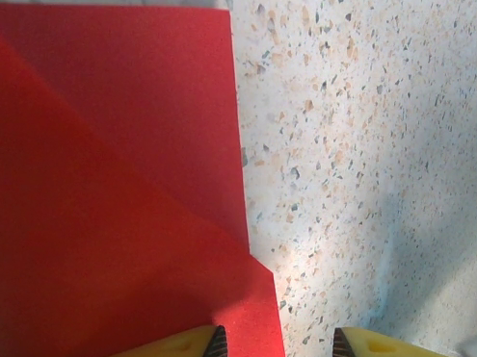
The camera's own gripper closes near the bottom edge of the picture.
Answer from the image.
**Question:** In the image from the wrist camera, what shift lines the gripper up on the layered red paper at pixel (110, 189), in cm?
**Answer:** The offset is 2.9 centimetres to the left and 4.6 centimetres up.

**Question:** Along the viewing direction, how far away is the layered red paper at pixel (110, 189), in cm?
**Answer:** The depth is 6.5 centimetres.

